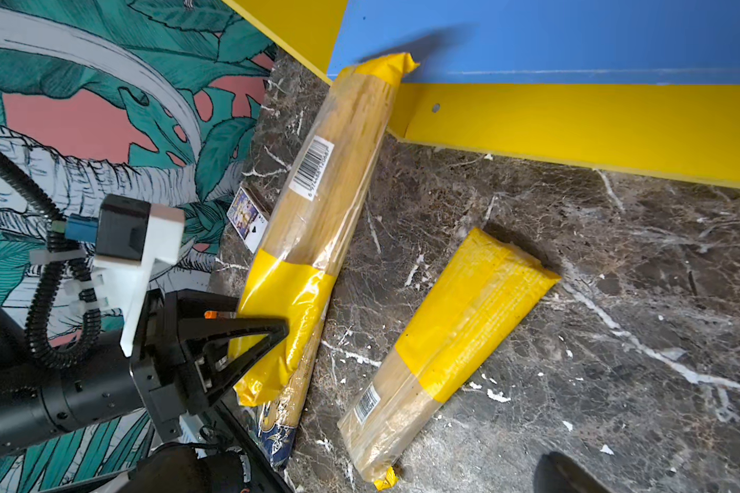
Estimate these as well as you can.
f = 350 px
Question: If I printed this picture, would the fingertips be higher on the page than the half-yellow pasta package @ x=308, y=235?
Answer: no

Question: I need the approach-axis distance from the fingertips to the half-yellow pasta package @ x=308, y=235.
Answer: 17 cm

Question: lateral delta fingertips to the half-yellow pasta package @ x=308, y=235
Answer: left 4 cm

